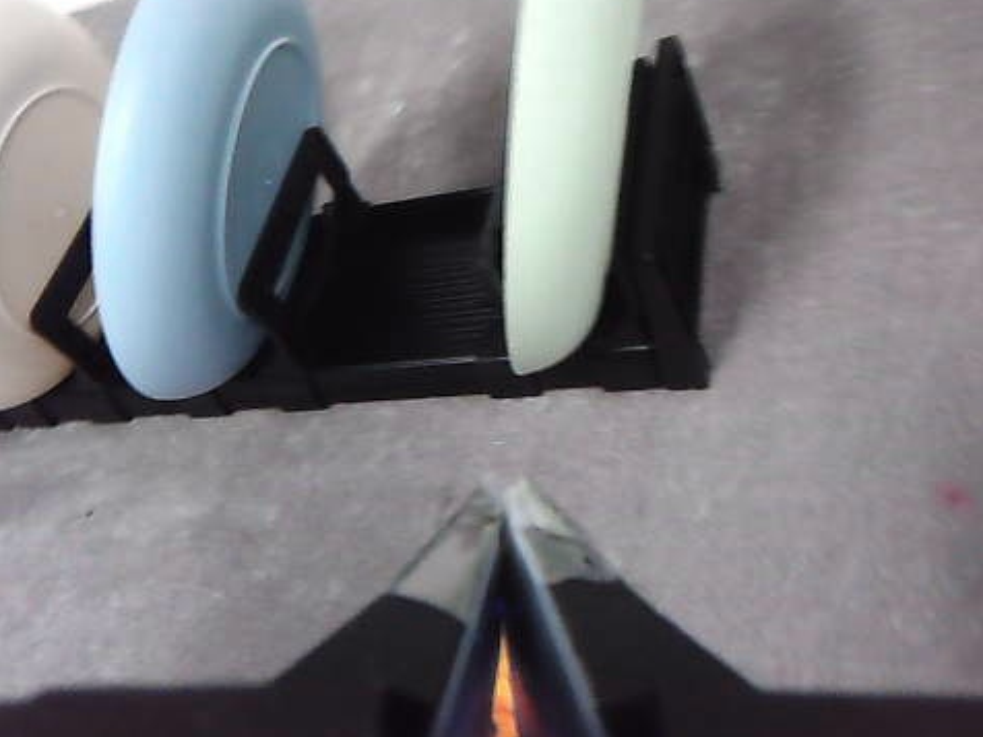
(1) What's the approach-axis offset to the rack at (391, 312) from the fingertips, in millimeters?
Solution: 305 millimeters ahead.
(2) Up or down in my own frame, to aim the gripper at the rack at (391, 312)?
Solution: You'd move down.
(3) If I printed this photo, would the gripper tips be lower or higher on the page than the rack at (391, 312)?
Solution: The gripper tips are lower in the photo.
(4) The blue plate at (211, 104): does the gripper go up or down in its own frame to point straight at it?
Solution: Move the gripper up.
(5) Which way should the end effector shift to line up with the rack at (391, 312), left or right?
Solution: It's left for the rack at (391, 312).
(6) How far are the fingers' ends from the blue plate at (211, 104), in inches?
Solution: I estimate 9.4 inches.
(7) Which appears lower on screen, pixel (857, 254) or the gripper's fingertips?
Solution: In the image, the gripper's fingertips appear lower than pixel (857, 254).
